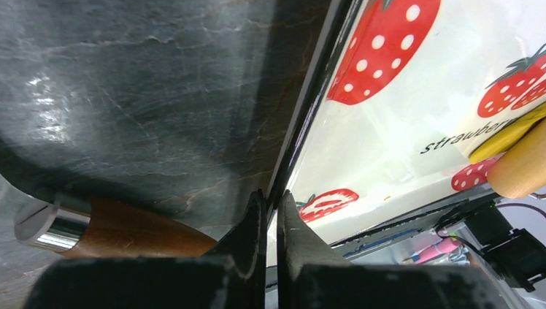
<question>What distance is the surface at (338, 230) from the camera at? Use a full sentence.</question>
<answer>Measured from the camera, the surface at (338, 230) is 12.4 inches away.</answer>
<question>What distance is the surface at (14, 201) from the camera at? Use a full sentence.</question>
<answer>Measured from the camera, the surface at (14, 201) is 3.8 inches away.</answer>
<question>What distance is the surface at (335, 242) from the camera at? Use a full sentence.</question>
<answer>Measured from the camera, the surface at (335, 242) is 13.9 inches away.</answer>
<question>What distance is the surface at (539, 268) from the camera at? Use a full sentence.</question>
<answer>Measured from the camera, the surface at (539, 268) is 19.2 inches away.</answer>
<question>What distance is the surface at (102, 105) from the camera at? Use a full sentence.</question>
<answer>Measured from the camera, the surface at (102, 105) is 3.3 inches away.</answer>
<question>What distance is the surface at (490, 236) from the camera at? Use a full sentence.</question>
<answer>Measured from the camera, the surface at (490, 236) is 21.5 inches away.</answer>
